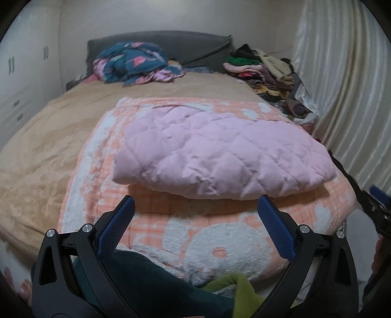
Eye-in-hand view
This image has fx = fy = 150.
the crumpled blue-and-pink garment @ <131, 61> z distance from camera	1.038 m
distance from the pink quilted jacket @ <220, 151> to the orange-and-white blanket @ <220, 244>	0.177 m
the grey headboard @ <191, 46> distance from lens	1.706 m
